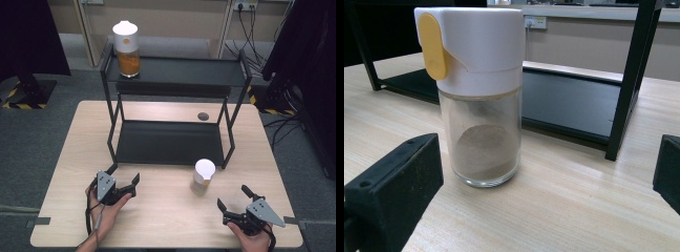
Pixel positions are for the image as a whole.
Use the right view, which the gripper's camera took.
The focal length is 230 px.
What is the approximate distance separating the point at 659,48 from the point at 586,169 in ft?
4.32

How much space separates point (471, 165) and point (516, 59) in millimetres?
93

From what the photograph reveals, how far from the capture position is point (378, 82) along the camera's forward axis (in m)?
0.41

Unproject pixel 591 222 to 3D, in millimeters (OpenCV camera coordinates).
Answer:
(61, 73, 170)

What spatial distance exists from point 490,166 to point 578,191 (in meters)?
0.08

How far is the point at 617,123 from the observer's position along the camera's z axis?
8.81 inches

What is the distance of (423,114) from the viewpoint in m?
0.33

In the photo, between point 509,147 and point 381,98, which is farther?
point 381,98

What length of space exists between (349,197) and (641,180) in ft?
0.74

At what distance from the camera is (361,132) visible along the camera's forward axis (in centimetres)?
28.8

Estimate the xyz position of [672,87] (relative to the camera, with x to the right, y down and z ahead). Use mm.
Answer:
(331, -79, 451)

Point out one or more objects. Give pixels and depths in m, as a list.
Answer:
- shaker jar [479,95]: 0.162 m

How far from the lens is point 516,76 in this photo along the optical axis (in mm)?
171

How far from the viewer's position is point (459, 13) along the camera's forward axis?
0.437 ft

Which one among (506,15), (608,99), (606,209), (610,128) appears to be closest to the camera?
(506,15)

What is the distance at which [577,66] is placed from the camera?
1531 millimetres

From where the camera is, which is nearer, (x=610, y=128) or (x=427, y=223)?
(x=427, y=223)

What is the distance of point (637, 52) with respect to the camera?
0.19m
